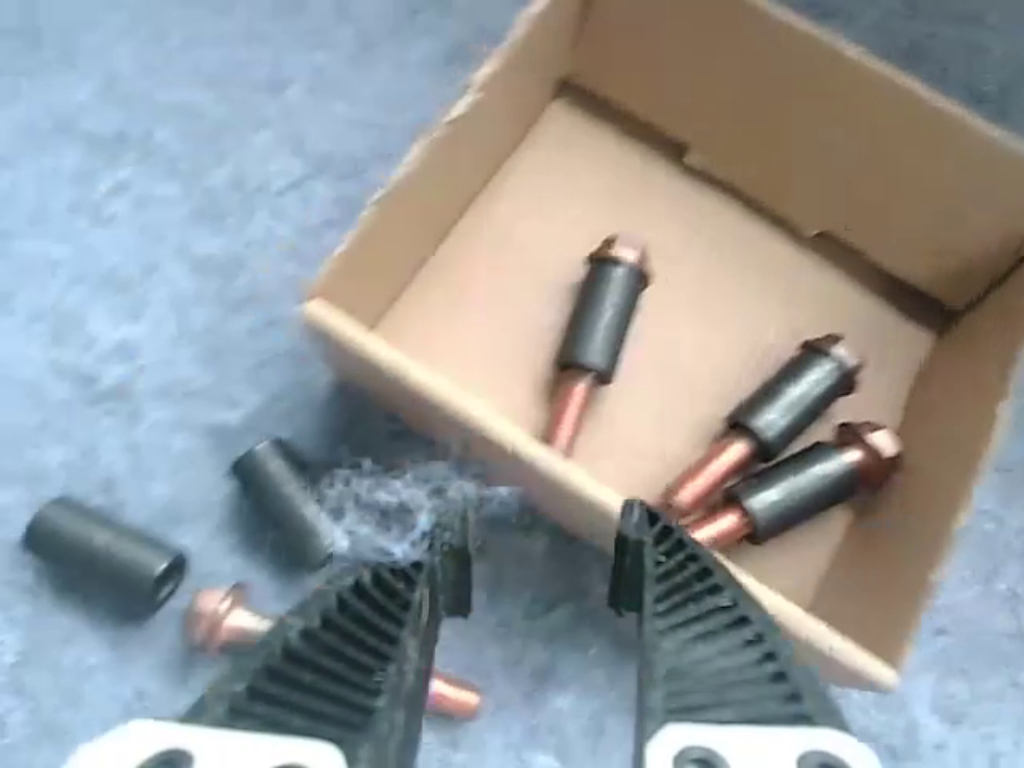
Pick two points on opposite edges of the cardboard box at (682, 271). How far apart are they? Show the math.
True size ≈ 15.7 cm
Edge pixels: (434, 130), (989, 446)
Size in pixels = √((989 − 434)² + (446 − 130)²) = 639 px
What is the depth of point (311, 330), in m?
0.173
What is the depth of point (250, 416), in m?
0.204
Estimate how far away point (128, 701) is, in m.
0.180
